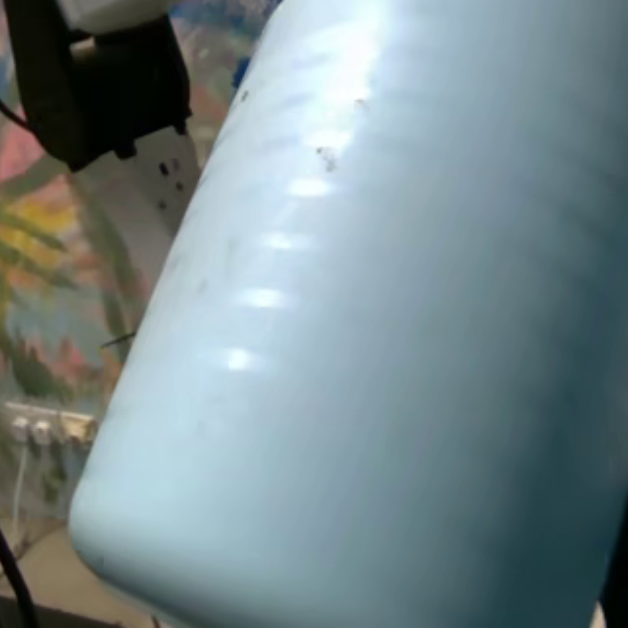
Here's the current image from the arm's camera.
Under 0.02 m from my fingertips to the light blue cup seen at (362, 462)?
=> no
